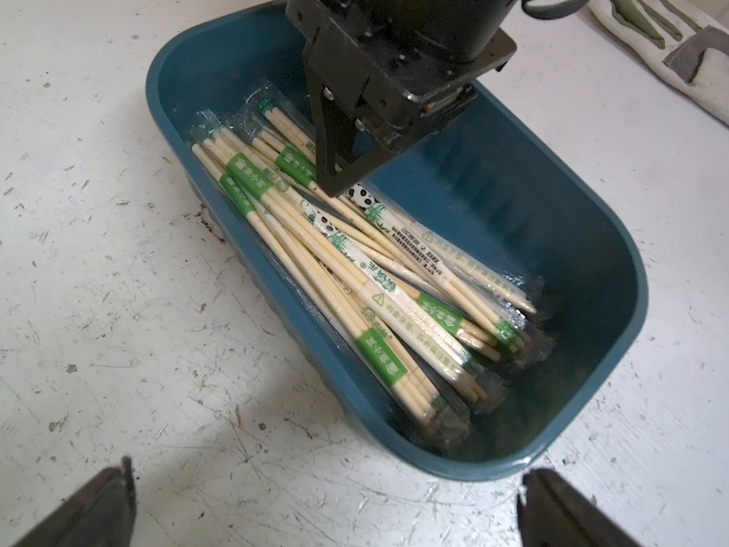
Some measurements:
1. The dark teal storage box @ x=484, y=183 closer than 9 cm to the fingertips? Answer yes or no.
no
